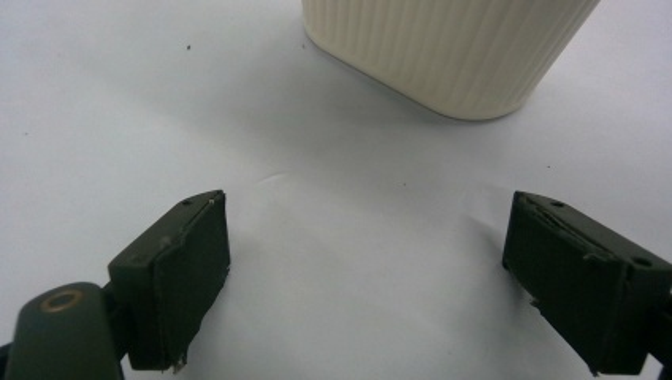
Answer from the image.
camera depth of the spot at pixel x=56, y=100: 13.0 cm
the spot at pixel x=38, y=124 camera depth: 12.5 cm
more distant: the spot at pixel x=458, y=43 or the spot at pixel x=151, y=342: The spot at pixel x=458, y=43
the spot at pixel x=389, y=86/the spot at pixel x=514, y=281 farther from lens: The spot at pixel x=389, y=86
the spot at pixel x=458, y=57 depth: 10.4 cm
Distance (the spot at pixel x=458, y=43, the spot at pixel x=389, y=86): 3.4 cm
